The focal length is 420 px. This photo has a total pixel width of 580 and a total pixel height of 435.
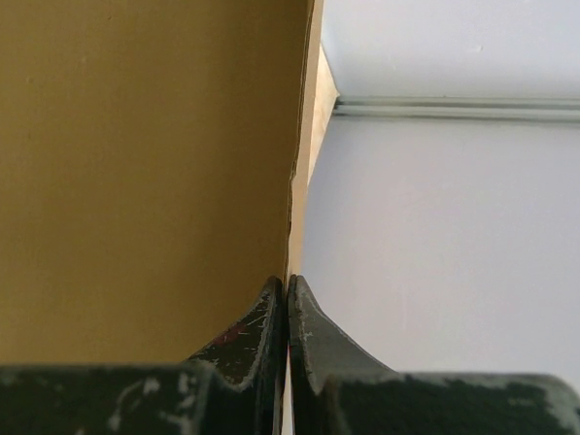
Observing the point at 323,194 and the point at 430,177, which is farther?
the point at 323,194

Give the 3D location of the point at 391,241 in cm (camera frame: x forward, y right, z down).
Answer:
(63.0, 15.2, 3.6)

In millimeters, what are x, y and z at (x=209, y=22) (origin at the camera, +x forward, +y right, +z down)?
(184, -35, -85)

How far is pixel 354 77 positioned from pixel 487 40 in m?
0.216

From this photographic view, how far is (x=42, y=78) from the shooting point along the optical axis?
18.5 cm

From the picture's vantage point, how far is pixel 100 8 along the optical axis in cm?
18.4

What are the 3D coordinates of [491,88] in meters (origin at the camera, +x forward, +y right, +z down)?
(0.646, 0.313, -0.200)

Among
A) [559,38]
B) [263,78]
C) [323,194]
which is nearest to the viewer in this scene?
[263,78]

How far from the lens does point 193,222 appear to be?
18.9 centimetres

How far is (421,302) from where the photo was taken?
574 millimetres

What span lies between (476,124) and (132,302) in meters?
0.641

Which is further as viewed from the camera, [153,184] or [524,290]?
[524,290]

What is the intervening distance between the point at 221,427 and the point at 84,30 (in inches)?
7.68

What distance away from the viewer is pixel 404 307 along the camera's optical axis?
57.9 cm

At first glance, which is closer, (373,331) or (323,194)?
(373,331)

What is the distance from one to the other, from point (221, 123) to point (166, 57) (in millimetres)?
37

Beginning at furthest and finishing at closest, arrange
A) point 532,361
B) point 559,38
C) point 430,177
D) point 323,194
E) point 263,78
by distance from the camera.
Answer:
point 323,194 → point 430,177 → point 559,38 → point 532,361 → point 263,78

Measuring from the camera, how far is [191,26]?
7.25 inches

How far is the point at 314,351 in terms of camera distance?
0.264 feet

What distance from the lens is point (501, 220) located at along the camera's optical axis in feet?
1.935

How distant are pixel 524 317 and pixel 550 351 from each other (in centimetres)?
4.8

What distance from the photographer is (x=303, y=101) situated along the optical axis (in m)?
0.175

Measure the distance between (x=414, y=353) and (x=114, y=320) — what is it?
0.452 metres
